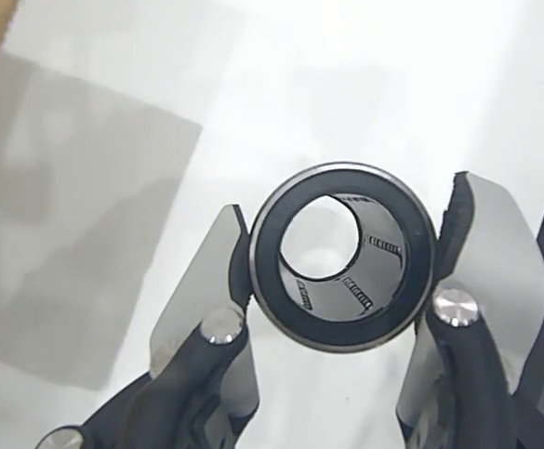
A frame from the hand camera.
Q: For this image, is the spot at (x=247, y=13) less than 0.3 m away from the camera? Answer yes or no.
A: yes
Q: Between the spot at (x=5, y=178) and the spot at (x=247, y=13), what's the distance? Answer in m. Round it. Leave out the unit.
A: 0.16
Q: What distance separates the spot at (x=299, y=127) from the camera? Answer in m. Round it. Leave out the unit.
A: 0.25
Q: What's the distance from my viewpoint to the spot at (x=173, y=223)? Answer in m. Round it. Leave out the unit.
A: 0.25
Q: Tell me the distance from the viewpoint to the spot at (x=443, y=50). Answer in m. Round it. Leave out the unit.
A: 0.25
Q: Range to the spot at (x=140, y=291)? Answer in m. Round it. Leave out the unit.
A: 0.25
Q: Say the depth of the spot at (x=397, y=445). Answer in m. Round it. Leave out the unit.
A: 0.25
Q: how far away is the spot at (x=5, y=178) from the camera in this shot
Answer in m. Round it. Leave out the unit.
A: 0.25
